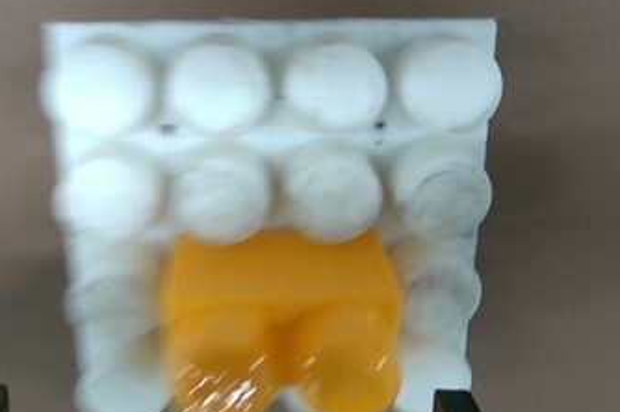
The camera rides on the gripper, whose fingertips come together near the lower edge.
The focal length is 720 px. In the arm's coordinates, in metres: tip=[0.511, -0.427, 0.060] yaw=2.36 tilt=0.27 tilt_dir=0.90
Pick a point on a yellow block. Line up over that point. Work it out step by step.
Yellow block: pixel (275, 301)
Spot straight below the gripper: (225, 360)
Gap right in the image ≈ 0.013 m
Gap up in the image ≈ 0.008 m
Image right, in the arm's axes = (cos(yaw), sin(yaw)) = (cos(2.36), sin(2.36)) = (-0.710, 0.704)
Image up, in the arm's axes = (-sin(yaw), cos(yaw)) = (-0.704, -0.710)
Move = gap right · image right + gap up · image up = 0.013 · (-0.710, 0.704) + 0.008 · (-0.704, -0.710) = (-0.015, 0.003) m
Target = tip + move = (0.511, -0.427) + (-0.015, 0.003) = (0.496, -0.424) m
Distance to move = √((-0.015)² + 0.003²) = 0.015 m
Lined up before moving (within 0.02 m)? 0.015 < 0.02, so yes
